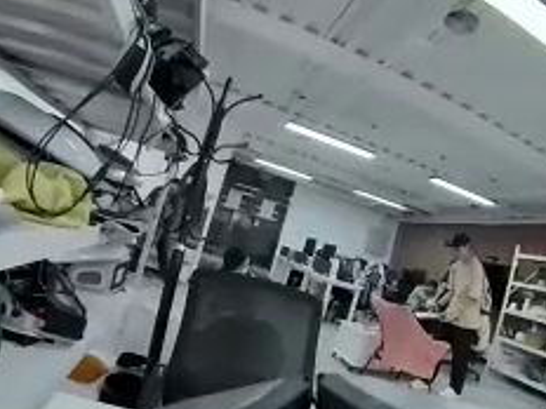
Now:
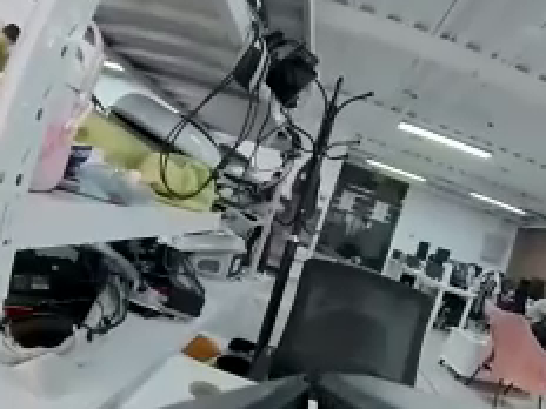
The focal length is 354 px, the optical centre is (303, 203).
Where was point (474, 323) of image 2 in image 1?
[361, 314]
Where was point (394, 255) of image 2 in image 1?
[282, 252]
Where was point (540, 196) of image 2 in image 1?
[419, 193]
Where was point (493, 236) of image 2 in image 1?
[376, 230]
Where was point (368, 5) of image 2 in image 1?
[261, 5]
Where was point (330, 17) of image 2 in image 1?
[223, 14]
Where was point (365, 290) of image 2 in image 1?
[258, 294]
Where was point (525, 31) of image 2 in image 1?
[413, 41]
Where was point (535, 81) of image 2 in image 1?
[418, 87]
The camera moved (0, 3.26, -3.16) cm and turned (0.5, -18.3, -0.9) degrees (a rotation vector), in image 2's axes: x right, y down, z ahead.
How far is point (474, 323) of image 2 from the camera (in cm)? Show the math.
Match in image 1: (361, 314)
Lens distortion: too large to triangulate
Depth ≈ 455.1 cm
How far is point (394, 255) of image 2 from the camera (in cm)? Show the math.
Match in image 1: (282, 252)
Lens distortion: small
Without the rotation = (282, 252) rotated by (-0.5, 18.3, 0.9) degrees = (396, 257)
Parallax in x = 396 − 394 = 2 px, too small to triangulate
Depth ≈ 472.1 cm
